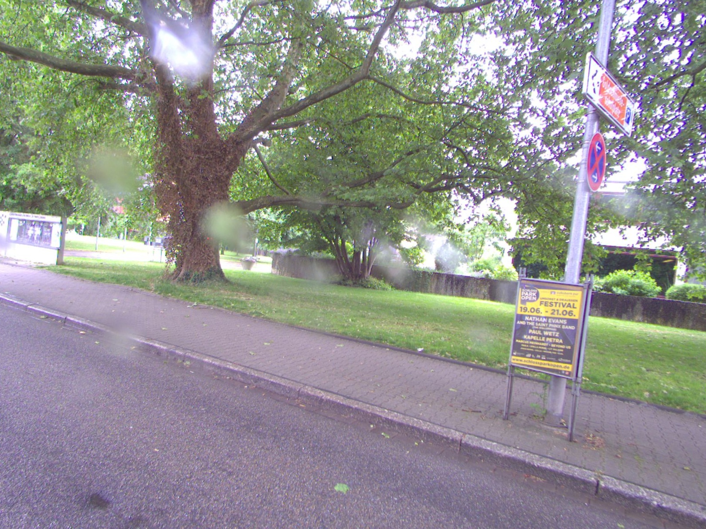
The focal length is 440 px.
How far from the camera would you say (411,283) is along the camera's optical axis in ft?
87.9

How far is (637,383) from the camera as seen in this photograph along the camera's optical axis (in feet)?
22.1

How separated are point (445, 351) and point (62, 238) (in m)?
15.0

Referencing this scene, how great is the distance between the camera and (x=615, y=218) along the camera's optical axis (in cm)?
1476

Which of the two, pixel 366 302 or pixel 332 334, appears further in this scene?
pixel 366 302

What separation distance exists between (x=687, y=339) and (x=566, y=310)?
13062mm

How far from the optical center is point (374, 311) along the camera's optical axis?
12828 mm

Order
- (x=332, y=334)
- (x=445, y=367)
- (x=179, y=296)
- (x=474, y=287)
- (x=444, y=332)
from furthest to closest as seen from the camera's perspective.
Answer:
(x=474, y=287) → (x=179, y=296) → (x=444, y=332) → (x=332, y=334) → (x=445, y=367)

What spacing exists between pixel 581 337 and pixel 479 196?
13.3 meters

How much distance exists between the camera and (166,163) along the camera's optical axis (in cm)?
1194

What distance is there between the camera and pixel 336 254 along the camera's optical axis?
24.1m

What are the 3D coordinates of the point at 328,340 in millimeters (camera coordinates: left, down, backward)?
(463, 1376, -8187)

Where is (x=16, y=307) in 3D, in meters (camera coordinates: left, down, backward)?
(6.95, 0.85, -8.69)

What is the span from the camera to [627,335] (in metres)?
13.5

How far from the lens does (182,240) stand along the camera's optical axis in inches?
506

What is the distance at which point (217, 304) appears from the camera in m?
10.3

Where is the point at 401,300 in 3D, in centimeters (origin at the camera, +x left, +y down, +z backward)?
(-201, 147, -1818)

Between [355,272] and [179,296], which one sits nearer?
[179,296]

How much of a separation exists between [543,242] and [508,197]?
4.93 metres

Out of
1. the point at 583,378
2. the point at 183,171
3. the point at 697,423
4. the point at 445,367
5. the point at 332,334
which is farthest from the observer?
the point at 183,171

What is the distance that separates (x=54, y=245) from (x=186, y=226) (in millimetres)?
7135

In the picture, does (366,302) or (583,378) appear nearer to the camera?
(583,378)

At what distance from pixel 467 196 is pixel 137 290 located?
11.9 meters
